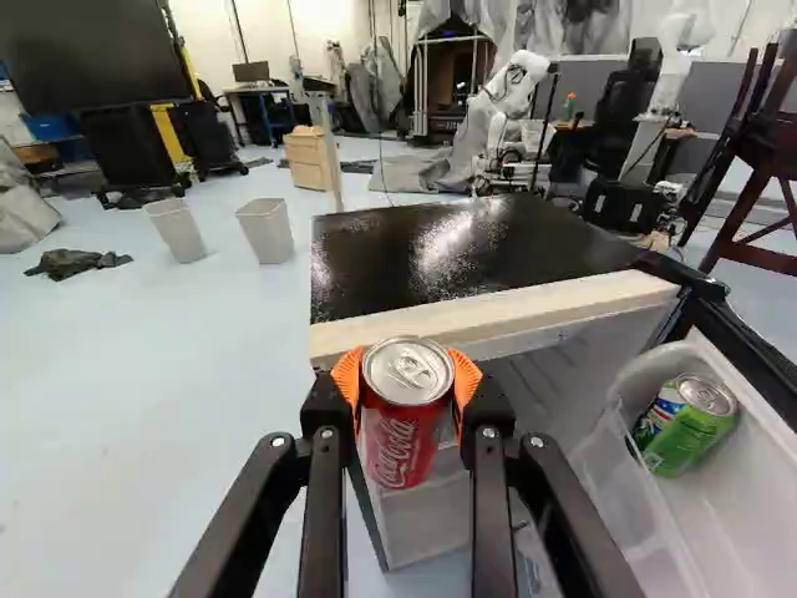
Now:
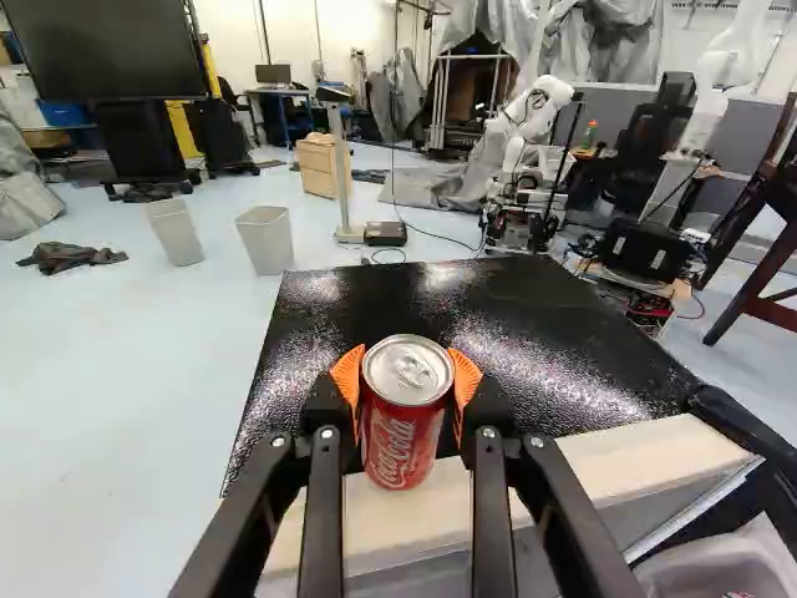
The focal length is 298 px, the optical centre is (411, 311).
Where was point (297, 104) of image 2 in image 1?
[277, 101]
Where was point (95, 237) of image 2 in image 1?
[97, 243]
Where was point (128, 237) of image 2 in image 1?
[130, 239]
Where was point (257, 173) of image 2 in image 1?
[245, 173]
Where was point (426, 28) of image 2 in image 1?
[400, 14]
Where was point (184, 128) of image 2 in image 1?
[170, 133]
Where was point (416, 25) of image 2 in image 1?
[390, 12]
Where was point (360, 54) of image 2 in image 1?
[336, 46]
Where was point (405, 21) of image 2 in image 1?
[378, 10]
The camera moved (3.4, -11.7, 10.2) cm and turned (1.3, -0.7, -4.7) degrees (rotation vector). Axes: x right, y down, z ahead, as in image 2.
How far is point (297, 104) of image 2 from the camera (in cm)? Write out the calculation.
Same point in image 1: (277, 101)
Lens distortion: small
With the camera's turn undone = (277, 101) rotated by (-1.3, 0.7, 4.7) degrees = (300, 102)
Shift in x = 300 - 297 = 3 px, too small to triangulate
Estimated depth ≈ 547.7 cm
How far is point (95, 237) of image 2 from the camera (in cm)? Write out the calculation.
Same point in image 1: (97, 243)
Lens distortion: too large to triangulate
Estimated depth ≈ 243.6 cm
